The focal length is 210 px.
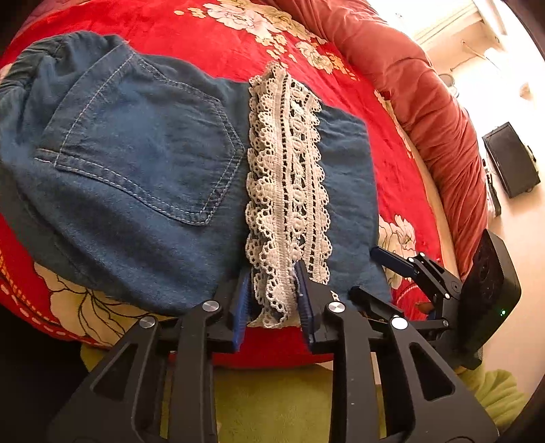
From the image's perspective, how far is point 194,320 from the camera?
67 millimetres

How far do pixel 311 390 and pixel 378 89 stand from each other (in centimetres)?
77.2

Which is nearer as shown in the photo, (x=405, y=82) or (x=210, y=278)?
(x=210, y=278)

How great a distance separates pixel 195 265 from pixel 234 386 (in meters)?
0.10

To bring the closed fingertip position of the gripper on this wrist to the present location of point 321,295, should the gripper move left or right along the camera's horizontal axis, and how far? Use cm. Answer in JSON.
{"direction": "right", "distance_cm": 2.2}

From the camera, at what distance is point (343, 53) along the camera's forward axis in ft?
1.53

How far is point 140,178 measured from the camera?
83mm

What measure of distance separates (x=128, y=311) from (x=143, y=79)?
0.14 meters

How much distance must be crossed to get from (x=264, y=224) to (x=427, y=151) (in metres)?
0.85

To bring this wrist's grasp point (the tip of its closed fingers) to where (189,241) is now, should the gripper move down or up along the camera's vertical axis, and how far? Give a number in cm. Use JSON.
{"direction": "up", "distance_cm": 2.3}

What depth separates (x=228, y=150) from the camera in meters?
0.13

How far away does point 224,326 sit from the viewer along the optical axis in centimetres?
7.0

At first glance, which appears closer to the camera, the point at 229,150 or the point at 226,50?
the point at 229,150

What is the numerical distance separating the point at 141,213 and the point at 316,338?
8.5 centimetres

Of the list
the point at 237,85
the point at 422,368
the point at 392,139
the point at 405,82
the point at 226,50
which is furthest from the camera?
the point at 405,82

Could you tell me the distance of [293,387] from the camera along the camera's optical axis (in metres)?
0.14

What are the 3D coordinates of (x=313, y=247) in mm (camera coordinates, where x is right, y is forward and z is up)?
(27, 136, -20)

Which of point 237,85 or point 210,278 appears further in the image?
point 237,85

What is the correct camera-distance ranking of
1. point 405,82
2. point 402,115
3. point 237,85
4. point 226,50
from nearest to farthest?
point 237,85
point 226,50
point 405,82
point 402,115

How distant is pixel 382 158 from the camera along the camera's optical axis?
0.33 m

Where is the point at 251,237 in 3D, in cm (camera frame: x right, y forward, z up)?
(-1.1, 11.4, -1.0)

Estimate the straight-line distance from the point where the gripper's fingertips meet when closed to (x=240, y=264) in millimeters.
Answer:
28

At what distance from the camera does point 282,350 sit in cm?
12.5

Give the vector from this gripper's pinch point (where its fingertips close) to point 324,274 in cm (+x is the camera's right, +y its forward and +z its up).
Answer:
(3.6, 0.8, -0.5)

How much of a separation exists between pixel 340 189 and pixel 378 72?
60.3 cm

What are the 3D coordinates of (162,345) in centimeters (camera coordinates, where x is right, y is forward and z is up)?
(-4.1, 6.0, -4.8)

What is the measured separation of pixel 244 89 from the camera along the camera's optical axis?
0.510 feet
